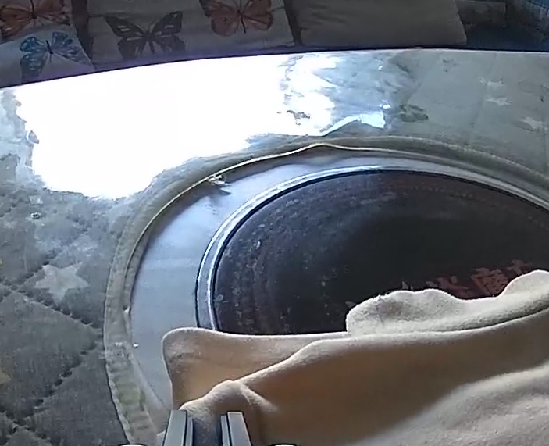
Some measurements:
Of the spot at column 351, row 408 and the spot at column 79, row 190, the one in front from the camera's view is the spot at column 351, row 408.
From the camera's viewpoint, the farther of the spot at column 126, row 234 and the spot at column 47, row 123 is the spot at column 47, row 123.
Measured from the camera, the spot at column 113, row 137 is 15 in away.
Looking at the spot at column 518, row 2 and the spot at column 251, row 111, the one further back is the spot at column 518, row 2.
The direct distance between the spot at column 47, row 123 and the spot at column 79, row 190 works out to 4 in.
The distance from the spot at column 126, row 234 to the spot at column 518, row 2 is 84 in.
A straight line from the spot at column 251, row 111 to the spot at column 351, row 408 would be 11 in long.
